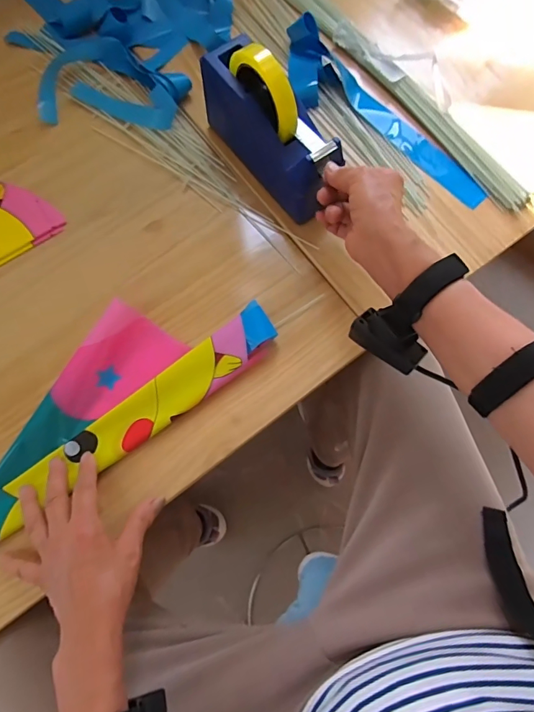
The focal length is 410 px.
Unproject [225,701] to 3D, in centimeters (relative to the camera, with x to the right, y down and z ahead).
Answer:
(-3.7, 30.7, 36.6)

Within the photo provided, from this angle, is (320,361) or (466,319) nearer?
(466,319)

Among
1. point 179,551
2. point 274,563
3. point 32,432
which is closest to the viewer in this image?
point 32,432

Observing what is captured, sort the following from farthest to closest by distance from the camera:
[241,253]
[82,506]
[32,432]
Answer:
1. [241,253]
2. [32,432]
3. [82,506]

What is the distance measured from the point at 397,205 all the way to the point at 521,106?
0.37m

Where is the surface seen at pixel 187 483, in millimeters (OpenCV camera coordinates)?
(-86, 139, 447)

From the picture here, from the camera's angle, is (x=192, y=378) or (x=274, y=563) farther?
(x=274, y=563)

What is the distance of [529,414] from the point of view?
29.2 centimetres

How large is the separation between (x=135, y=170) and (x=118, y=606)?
500 millimetres

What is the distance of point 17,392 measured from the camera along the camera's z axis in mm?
485

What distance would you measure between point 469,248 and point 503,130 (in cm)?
19.3

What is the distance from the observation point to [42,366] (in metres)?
0.49

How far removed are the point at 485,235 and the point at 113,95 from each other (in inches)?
21.01

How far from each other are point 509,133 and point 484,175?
0.10 m

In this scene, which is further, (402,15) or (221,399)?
(402,15)

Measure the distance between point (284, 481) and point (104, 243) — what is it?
639mm

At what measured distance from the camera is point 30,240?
521mm

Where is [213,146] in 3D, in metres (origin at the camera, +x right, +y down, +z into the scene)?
(-0.071, -0.280, 0.551)

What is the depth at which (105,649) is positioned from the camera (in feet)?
1.07

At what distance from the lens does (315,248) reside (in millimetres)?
508

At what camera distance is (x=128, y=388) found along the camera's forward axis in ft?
1.56

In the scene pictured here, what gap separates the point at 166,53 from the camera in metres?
0.60

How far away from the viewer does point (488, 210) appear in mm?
521
